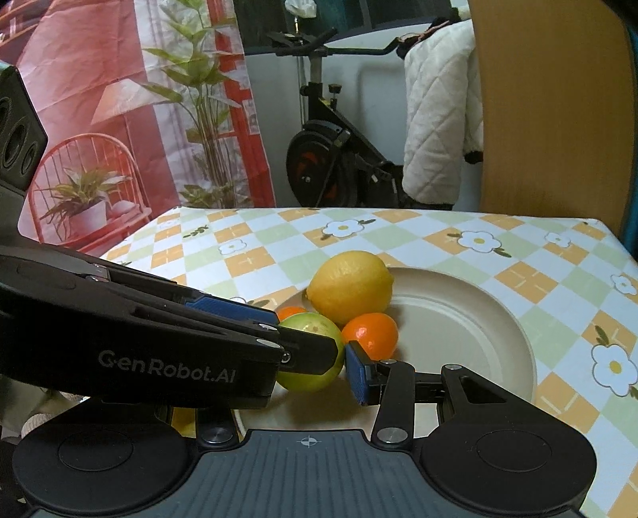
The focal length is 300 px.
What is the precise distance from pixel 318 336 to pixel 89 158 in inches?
38.87

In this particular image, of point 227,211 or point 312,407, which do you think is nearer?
point 312,407

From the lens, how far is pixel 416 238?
13.42 inches

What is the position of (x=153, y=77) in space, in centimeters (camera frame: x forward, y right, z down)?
(72.3, -50.9, -66.9)

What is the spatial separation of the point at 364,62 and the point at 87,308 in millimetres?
1474

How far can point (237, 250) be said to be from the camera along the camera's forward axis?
0.394 m

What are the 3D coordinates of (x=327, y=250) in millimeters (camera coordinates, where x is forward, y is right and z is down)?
(353, 24, -35)

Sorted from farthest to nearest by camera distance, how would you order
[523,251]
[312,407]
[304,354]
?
1. [523,251]
2. [312,407]
3. [304,354]

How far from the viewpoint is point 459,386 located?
7.4 centimetres

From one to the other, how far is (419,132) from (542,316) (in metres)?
0.600

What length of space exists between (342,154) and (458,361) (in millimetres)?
1093

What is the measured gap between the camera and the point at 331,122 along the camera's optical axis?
1096mm

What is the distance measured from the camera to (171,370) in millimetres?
59

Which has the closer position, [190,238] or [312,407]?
[312,407]

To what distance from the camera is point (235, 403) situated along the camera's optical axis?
0.246 ft

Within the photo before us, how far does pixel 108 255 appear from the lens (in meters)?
0.484

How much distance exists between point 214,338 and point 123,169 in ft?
3.304

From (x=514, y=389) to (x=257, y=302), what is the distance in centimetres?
23.3

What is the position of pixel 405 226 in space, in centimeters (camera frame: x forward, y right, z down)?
(37.0, 12.8, -6.8)

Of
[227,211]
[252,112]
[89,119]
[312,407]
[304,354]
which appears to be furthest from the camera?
[252,112]

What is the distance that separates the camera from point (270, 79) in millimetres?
1290

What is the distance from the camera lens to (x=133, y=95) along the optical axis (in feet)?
2.322

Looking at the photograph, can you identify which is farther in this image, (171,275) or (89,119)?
(89,119)
